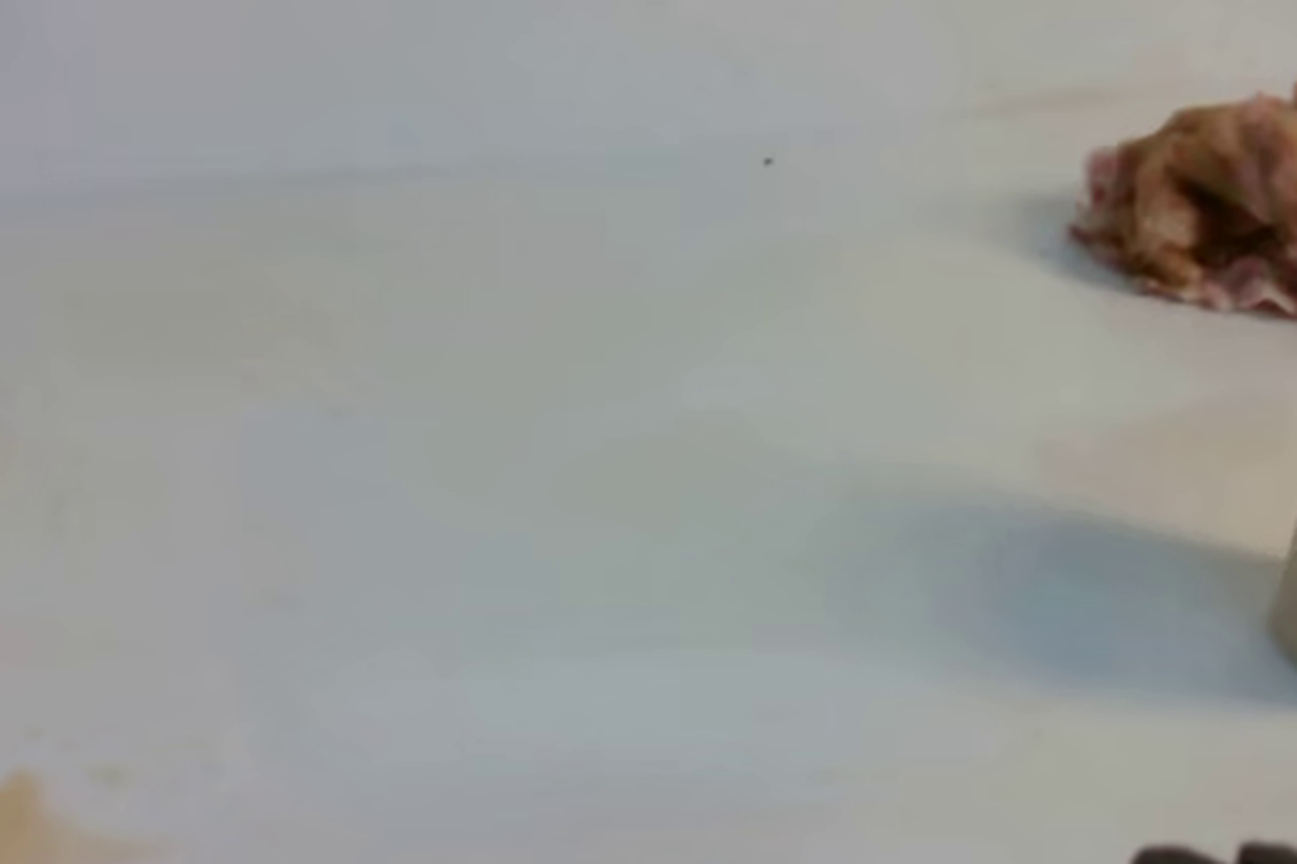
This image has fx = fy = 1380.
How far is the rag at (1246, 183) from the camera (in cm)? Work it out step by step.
Physical size ~ 7.5 cm
Edge pixels: (1230, 309), (1259, 95)
Size in pixels = sqrt((1259 - 1230)**2 + (309 - 95)**2) = 216 px
Distance = focal length * physical size / size in pixels = 1380 * 7.5 / 216 = 47.9 cm
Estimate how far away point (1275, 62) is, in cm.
67.6
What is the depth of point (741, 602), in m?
0.38
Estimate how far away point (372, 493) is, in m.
0.40
